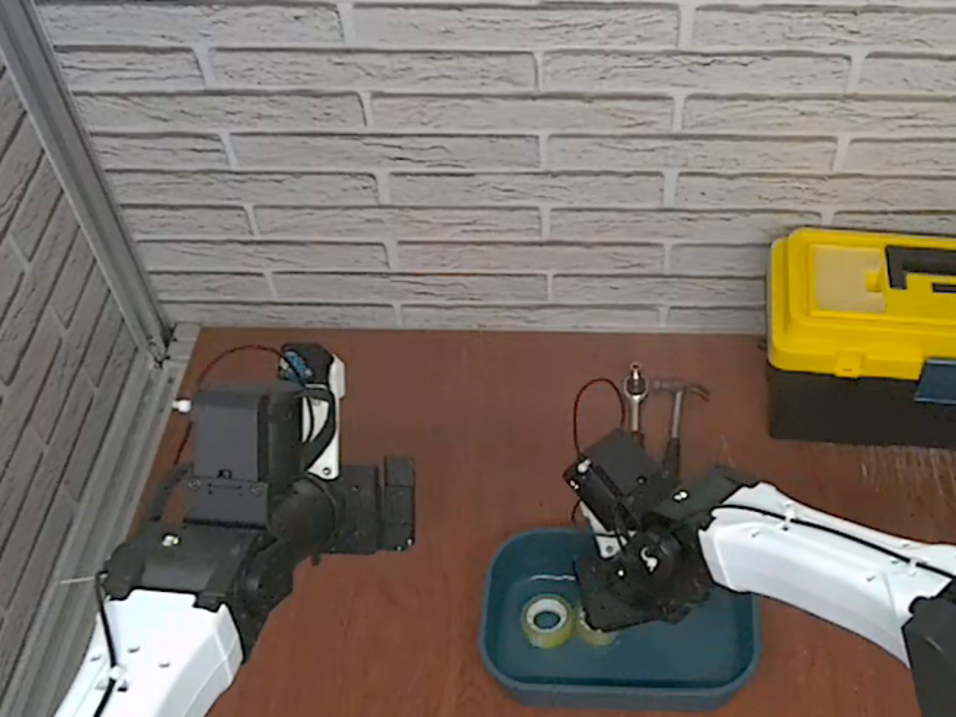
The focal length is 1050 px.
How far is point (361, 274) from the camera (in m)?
1.21
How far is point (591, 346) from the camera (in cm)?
123.2
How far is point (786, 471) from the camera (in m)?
1.11
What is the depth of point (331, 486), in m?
0.73
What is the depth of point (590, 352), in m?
1.23
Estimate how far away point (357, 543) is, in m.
0.74
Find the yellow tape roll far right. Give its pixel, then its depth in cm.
(547, 639), 98.1 cm
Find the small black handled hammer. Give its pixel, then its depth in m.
(681, 389), 1.175 m
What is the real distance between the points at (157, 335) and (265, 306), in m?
0.13
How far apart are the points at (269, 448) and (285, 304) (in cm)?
65.9
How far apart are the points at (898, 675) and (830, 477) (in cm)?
22.9
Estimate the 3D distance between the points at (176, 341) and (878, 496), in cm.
83.4
